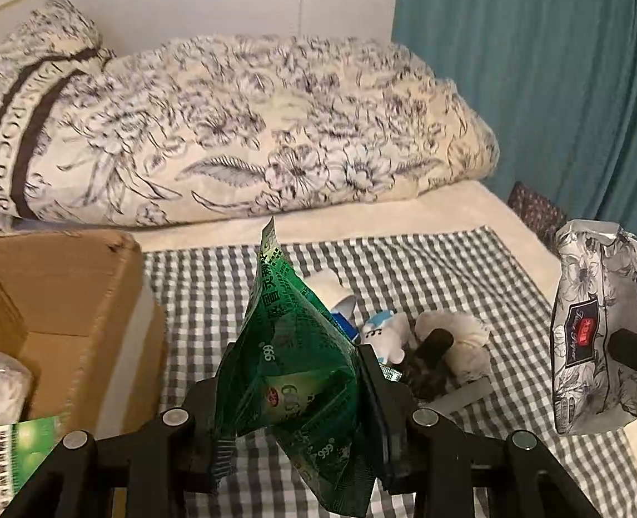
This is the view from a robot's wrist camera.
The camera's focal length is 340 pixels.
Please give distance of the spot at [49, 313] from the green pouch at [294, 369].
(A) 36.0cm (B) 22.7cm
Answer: A
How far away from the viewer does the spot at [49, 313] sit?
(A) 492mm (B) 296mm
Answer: B
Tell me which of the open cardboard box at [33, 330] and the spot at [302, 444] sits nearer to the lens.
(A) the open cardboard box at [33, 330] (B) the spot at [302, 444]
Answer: B
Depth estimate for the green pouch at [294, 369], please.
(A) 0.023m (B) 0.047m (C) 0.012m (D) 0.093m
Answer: D
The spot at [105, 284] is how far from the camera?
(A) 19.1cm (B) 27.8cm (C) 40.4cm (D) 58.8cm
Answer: B
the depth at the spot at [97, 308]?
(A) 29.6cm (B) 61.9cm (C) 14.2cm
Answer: A
